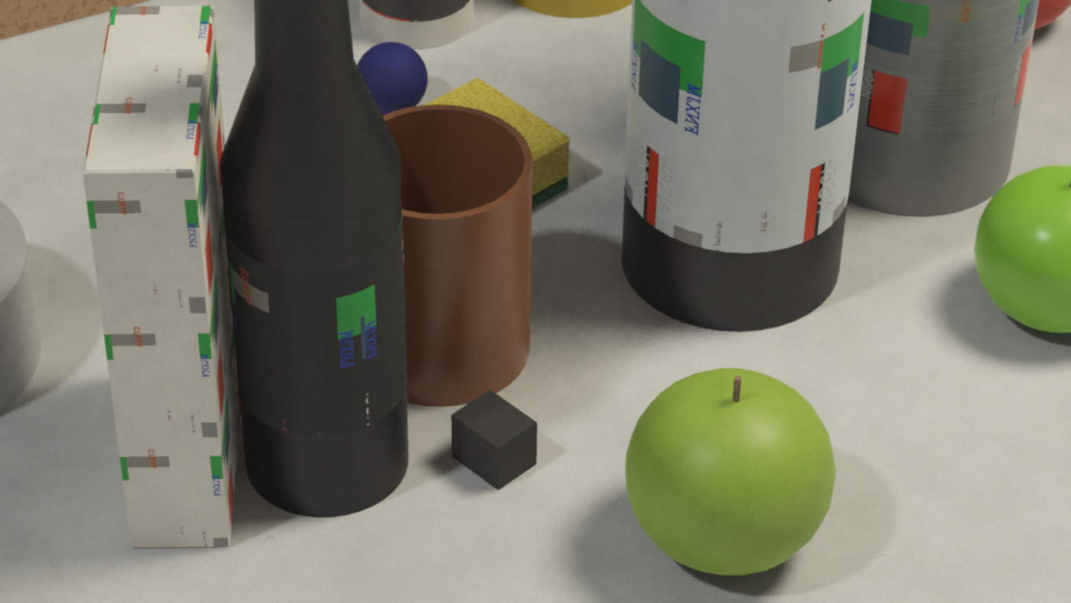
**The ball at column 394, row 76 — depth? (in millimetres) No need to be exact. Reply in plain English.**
Depth: 1082 millimeters.

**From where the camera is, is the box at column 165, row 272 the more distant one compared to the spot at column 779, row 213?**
no

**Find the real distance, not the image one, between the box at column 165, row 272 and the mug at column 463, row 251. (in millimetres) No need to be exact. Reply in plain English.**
My estimate is 132 millimeters.

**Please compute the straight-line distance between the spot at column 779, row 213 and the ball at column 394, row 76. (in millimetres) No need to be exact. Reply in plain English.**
Estimated: 202 millimeters.

